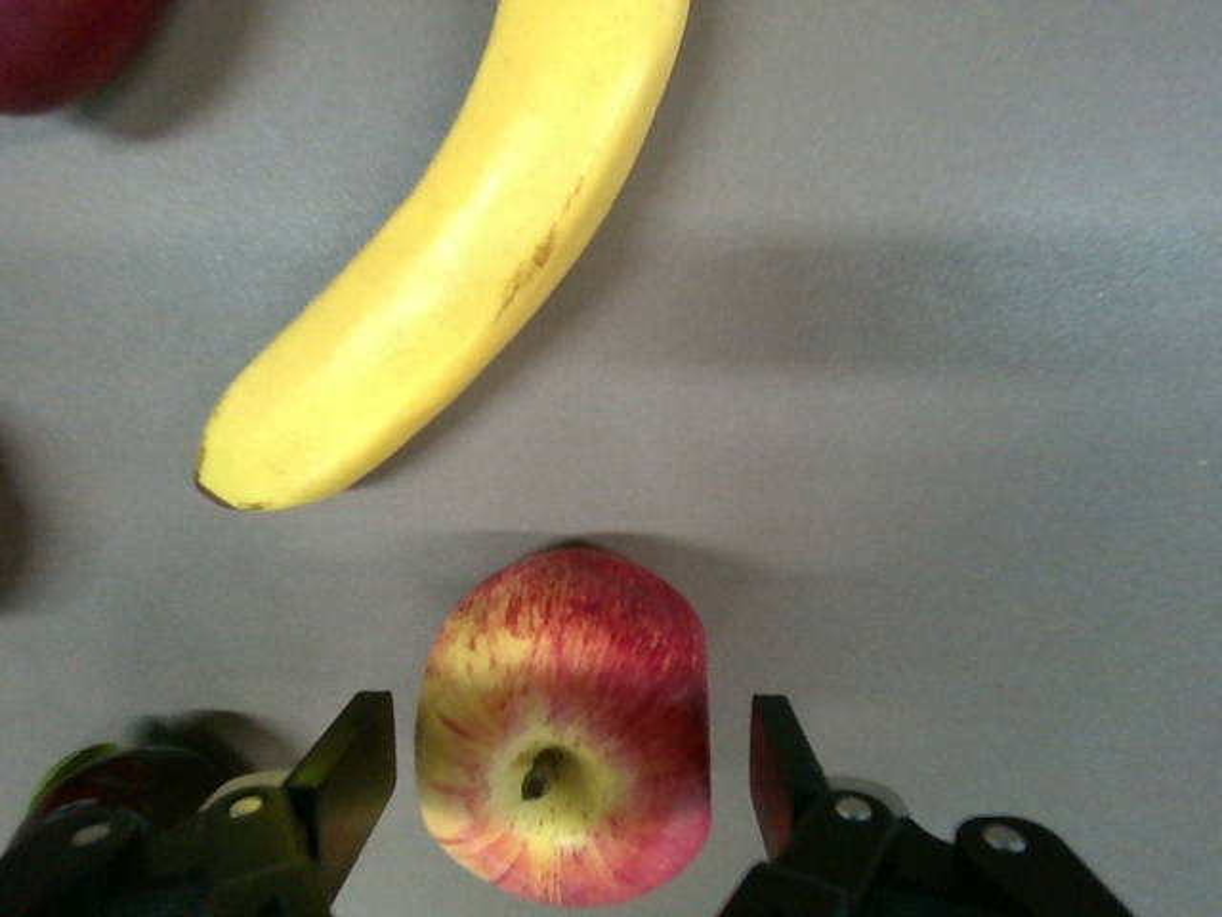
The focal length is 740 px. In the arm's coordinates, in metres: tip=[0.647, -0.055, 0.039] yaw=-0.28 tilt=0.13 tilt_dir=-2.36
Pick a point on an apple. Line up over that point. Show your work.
Apple: at (562, 717)
Going straight down, the gripper lands at: (570, 746)
Error right in the image ≈ 0.001 m
Error up in the image ≈ 0.018 m
Image right, in the arm's axes = (cos(yaw), sin(yaw)) = (cos(-0.28), sin(-0.28)) = (0.961, -0.276)
Image up, in the arm's axes = (-sin(yaw), cos(yaw)) = (0.276, 0.961)
Move = error right × image right + error up × image up = 0.001 × (0.961, -0.276) + 0.018 × (0.276, 0.961) = (0.006, 0.017) m
New position = tip + move = (0.647, -0.055) + (0.006, 0.017) = (0.653, -0.038) m
Distance to move = √(0.006² + 0.017²) = 0.018 m
Already lined up (within 0.02 m)? 0.018 < 0.02, so yes
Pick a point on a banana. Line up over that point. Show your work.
Banana: at (527, 170)
Going straight down, the gripper lands at: (570, 746)
Error right in the image ≈ -0.006 m
Error up in the image ≈ 0.121 m
Image right, in the arm's axes = (cos(yaw), sin(yaw)) = (cos(-0.28), sin(-0.28)) = (0.961, -0.276)
Image up, in the arm's axes = (-sin(yaw), cos(yaw)) = (0.276, 0.961)
Move = error right × image right + error up × image up = -0.006 × (0.961, -0.276) + 0.121 × (0.276, 0.961) = (0.028, 0.118) m
New position = tip + move = (0.647, -0.055) + (0.028, 0.118) = (0.675, 0.063) m
Distance to move = √(0.028² + 0.118²) = 0.121 m
Already lined up (within 0.02 m)? 0.121 ≥ 0.02, so no
